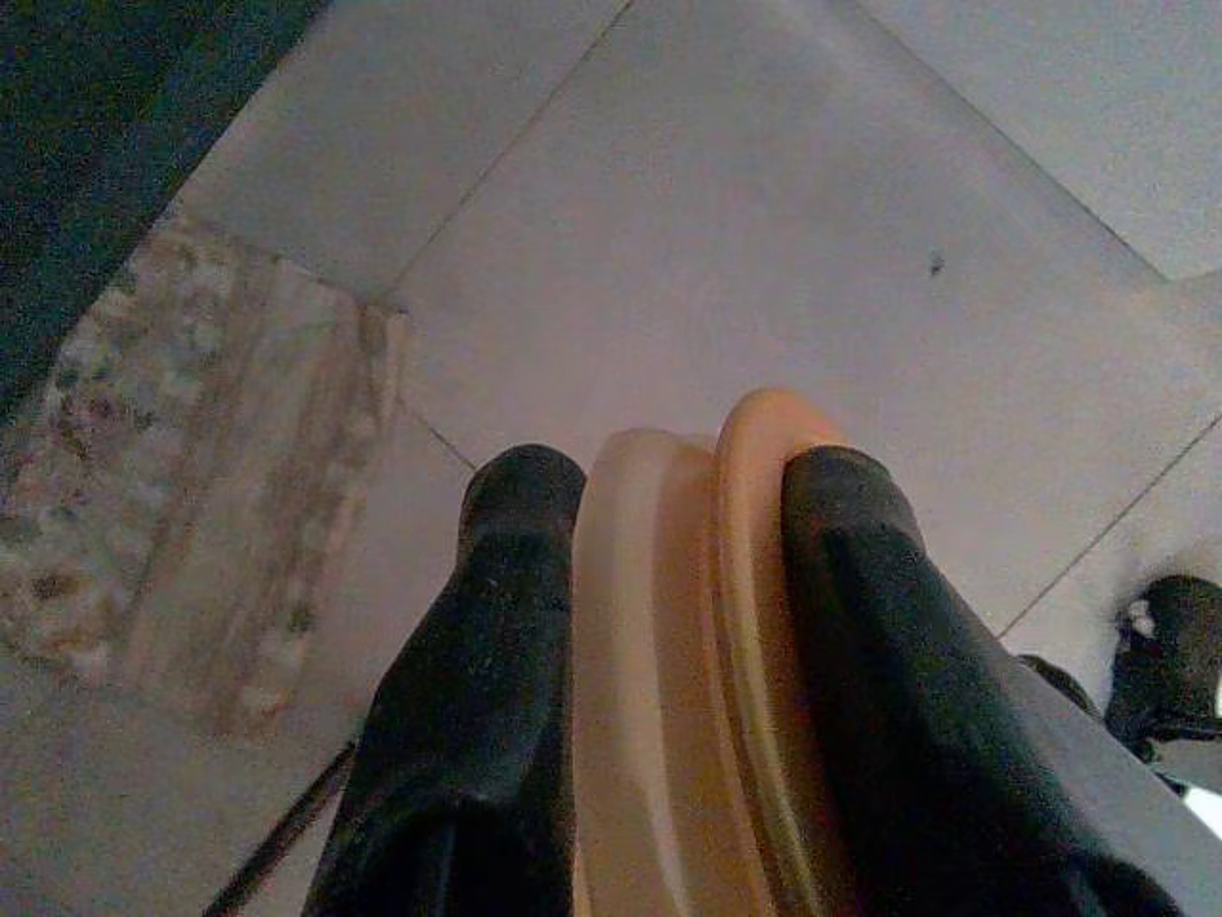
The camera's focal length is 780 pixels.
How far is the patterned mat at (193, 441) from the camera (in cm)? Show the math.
Real size ≈ 38.6 cm
Opposite edges: (104, 683), (263, 253)
Size in pixels = √((263 - 104)² + (683 - 253)²) = 458 px
Depth = focal length × real size / size in pixels = 780 × 38.6 / 458 = 65.7 cm
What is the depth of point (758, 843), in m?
0.07
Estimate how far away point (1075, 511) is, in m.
0.60
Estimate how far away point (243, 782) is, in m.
0.66
